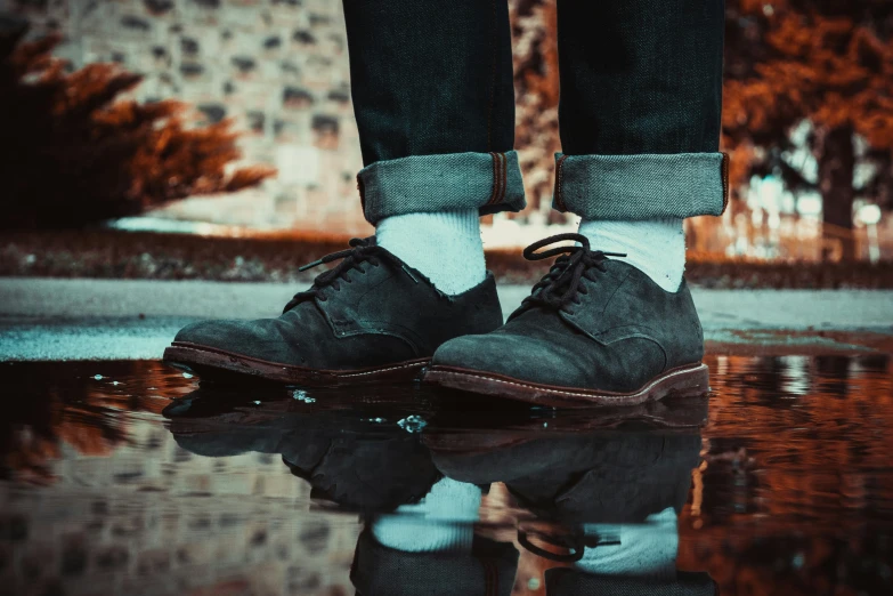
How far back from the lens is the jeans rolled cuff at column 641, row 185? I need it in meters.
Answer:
1.43 metres
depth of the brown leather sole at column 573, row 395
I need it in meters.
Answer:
1.31 metres
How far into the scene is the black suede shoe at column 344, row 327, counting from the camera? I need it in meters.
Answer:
1.47 metres
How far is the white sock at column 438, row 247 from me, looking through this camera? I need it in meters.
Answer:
1.53 metres
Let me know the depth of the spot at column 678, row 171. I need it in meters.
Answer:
1.42 metres
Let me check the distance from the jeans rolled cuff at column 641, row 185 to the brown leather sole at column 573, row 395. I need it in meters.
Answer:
0.23 metres
